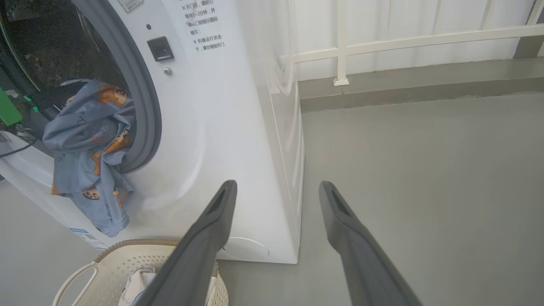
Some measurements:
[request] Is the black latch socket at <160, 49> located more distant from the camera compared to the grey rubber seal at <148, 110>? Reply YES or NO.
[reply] NO.
